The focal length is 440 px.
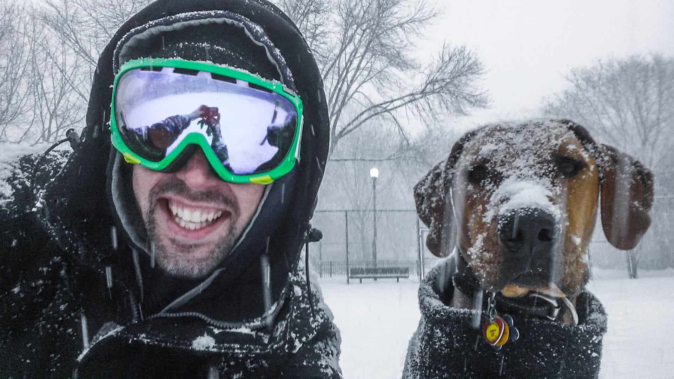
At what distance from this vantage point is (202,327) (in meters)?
1.87

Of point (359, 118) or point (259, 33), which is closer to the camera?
point (259, 33)

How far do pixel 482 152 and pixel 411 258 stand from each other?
108 ft

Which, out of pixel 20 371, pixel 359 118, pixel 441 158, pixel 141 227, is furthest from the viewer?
pixel 359 118

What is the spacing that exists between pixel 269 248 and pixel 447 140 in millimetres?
13065

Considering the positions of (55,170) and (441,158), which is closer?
(55,170)

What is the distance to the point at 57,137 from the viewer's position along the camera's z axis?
1245cm

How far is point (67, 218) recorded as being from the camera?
193cm

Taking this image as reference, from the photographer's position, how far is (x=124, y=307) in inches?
76.4

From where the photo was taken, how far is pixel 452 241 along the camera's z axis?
8.55 feet

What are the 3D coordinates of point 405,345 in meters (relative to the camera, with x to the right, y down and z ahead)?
(0.84, 1.92, 5.42)

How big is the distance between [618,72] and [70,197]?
64.2 feet

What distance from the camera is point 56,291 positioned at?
1.88 m

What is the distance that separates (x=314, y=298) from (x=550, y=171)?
1.36m

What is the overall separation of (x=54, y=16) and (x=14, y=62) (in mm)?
1592

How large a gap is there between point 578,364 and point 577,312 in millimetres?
464

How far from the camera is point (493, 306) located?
7.24 ft

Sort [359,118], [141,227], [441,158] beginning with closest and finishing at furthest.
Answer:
1. [141,227]
2. [441,158]
3. [359,118]

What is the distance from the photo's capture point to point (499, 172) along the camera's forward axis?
2297 millimetres

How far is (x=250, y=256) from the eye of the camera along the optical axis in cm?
208

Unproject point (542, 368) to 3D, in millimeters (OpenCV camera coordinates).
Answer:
(957, 834, 2053)

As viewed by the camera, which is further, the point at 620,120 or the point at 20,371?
the point at 620,120

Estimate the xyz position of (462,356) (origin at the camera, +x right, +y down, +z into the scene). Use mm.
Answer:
(616, 820, 2170)
